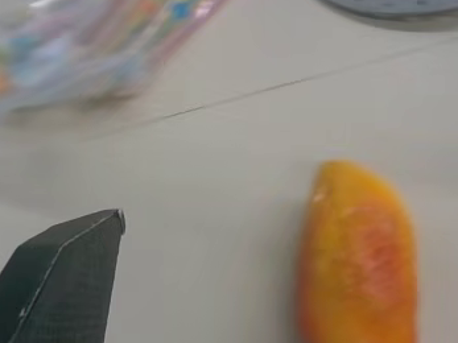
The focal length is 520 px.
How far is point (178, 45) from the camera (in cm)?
40.8
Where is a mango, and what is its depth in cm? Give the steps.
Location: (358, 276)
Endpoints: (296, 279), (416, 279)
Size in pixels = 416 - 296 = 120 px
Real size ~ 5.4 cm
Distance = focal length * real size / size in pixels = 520 * 5.4 / 120 = 23.4 cm
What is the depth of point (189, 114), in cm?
36.9
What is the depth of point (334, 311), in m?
0.222
